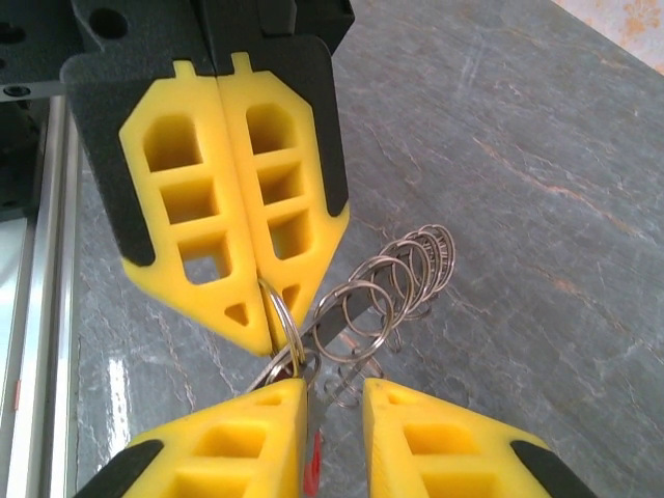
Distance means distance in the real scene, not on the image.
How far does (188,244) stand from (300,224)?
0.028 m

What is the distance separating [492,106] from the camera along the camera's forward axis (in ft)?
1.531

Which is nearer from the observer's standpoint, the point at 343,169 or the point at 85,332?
the point at 343,169

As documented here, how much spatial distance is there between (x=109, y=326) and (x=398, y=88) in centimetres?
39.0

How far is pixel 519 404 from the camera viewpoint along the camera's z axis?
264mm

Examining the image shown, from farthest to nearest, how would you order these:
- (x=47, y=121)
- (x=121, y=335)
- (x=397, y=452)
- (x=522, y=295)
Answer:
(x=47, y=121) → (x=522, y=295) → (x=121, y=335) → (x=397, y=452)

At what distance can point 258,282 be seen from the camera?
0.093 m

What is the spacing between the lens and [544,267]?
33.2 centimetres

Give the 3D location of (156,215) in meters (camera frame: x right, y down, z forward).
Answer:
(-0.036, -0.006, 0.080)

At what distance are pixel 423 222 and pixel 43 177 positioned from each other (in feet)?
1.131

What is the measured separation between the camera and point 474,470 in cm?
5.8

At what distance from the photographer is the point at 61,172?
1.220ft

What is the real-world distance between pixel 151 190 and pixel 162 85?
0.020m

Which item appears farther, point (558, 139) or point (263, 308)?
point (558, 139)

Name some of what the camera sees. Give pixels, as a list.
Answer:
- keyring (427, 252)

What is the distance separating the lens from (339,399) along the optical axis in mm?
260

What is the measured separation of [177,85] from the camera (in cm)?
7.9

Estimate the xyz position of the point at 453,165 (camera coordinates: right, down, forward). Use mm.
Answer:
(117, -80, 402)
